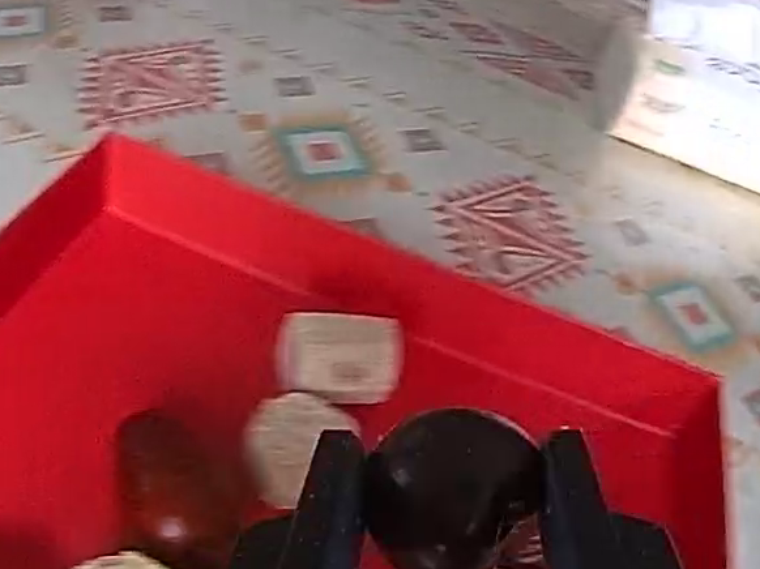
Quick one: depth of the red tray?
About 0.26 metres.
Does the dark round fruit seen at (x=452, y=480) measure less than 0.01 metres from side to side? True or false?
false
quick check: the tissue box seen at (x=699, y=110) or the dark round fruit seen at (x=452, y=480) closer to cam?
Pretty sure it's the dark round fruit.
